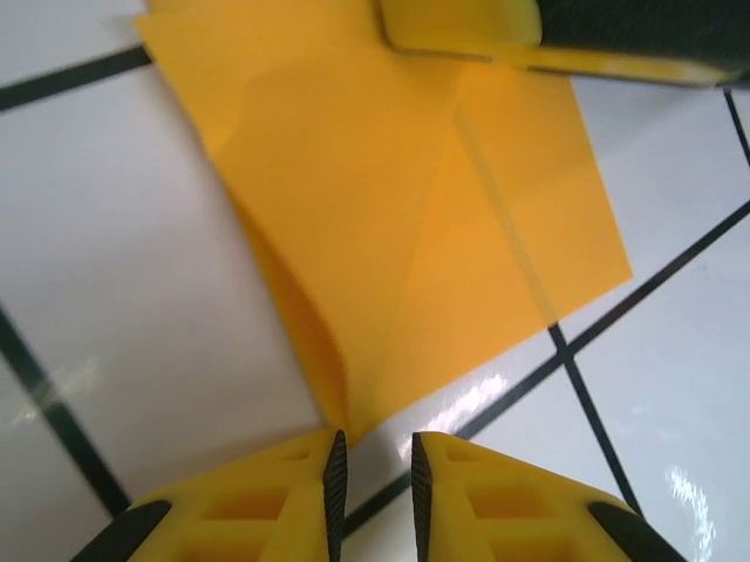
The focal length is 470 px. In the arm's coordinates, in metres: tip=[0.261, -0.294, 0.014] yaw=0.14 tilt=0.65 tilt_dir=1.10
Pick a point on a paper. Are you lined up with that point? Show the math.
Paper: at (420, 198)
Where the gripper would land, going straight down: (368, 445)
Error right in the picture ≈ 0.012 m
Error up in the picture ≈ 0.054 m
Picture right, in the arm's axes = (cos(yaw), sin(yaw)) = (cos(0.14), sin(0.14)) = (0.990, 0.140)
Picture up, in the arm's axes = (-sin(yaw), cos(yaw)) = (-0.140, 0.990)
Move = error right * picture right + error up * picture up = 0.012 * (0.990, 0.140) + 0.054 * (-0.140, 0.990) = (0.004, 0.055) m
Target = tip + move = (0.261, -0.294) + (0.004, 0.055) = (0.265, -0.239) m
Length of the move = sqrt(0.004^2 + 0.055^2) = 0.055 m
Lined up (within 0.02 m)? 0.055 >= 0.02, so no
